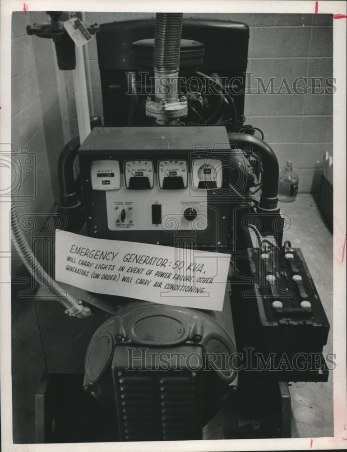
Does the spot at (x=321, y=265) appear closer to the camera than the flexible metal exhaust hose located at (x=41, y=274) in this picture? no
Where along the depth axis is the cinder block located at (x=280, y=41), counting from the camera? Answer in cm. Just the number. 458.5
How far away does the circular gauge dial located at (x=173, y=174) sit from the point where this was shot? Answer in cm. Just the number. 213.8
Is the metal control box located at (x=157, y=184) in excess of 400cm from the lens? no
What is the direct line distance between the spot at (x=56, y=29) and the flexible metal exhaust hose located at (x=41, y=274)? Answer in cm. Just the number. 76.8
